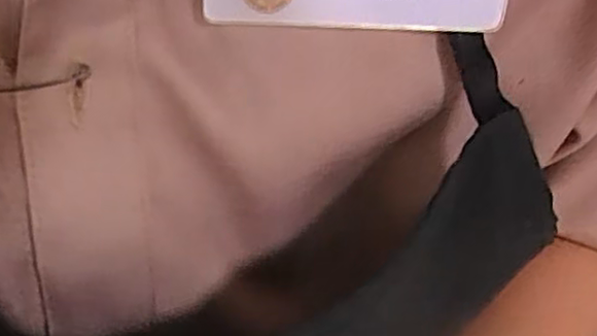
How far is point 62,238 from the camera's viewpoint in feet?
0.572

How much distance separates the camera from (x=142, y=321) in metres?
0.188

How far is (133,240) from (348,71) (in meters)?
0.072

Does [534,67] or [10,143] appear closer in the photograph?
[10,143]

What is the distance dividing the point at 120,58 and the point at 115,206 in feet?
0.124

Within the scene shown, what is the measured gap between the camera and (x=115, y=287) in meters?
0.182

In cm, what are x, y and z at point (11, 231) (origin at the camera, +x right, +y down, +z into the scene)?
(-7.4, 1.6, 17.6)

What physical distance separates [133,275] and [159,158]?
0.106 feet

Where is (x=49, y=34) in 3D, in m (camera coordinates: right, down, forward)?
(-0.061, -0.032, 0.168)

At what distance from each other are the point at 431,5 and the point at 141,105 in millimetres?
77

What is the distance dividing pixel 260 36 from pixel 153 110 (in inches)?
1.31

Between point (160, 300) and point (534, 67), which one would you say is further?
point (534, 67)

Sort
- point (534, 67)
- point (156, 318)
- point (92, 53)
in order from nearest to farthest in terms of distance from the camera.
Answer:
1. point (92, 53)
2. point (156, 318)
3. point (534, 67)

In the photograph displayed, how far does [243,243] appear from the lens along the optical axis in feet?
0.646

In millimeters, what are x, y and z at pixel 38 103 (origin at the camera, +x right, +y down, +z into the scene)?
(-64, -16, 167)

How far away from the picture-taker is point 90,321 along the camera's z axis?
0.605 feet

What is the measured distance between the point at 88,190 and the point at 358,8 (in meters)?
0.082

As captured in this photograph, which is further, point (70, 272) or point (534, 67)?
point (534, 67)

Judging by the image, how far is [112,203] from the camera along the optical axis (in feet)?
0.579

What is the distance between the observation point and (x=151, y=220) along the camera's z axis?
180mm

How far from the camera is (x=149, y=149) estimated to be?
179 millimetres

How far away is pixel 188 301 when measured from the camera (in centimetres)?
19.0

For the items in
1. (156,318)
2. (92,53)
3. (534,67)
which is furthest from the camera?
(534,67)
